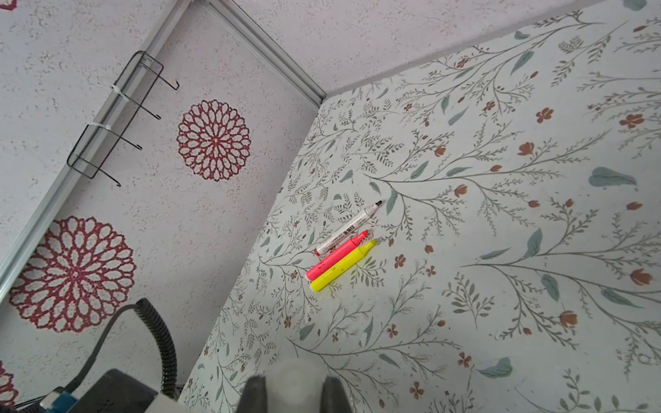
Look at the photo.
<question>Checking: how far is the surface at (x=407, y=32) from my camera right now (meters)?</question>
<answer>0.603 meters</answer>
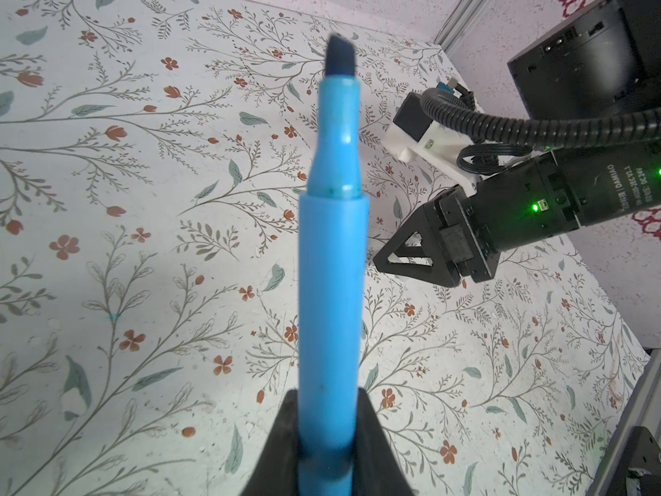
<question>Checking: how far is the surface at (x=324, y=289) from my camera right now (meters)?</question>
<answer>0.058 meters</answer>
